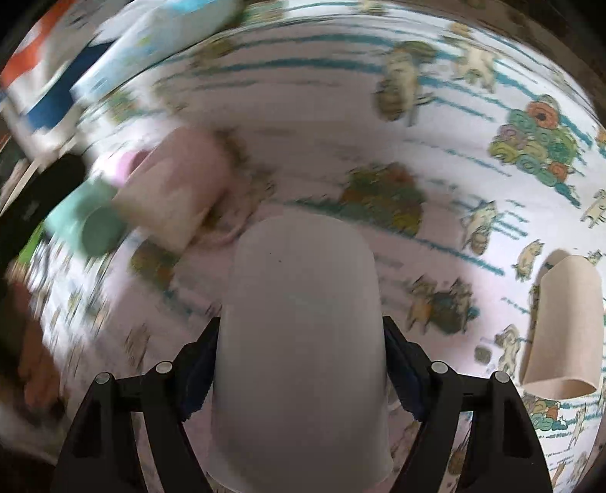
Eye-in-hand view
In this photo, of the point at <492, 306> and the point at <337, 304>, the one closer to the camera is the point at <337, 304>.
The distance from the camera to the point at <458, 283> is 6.0 inches.
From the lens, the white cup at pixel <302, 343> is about 3.0 inches away.
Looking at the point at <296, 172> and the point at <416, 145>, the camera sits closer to the point at <416, 145>.
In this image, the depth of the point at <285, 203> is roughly 8.4 inches.
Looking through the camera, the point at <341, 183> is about 7.7 inches away.
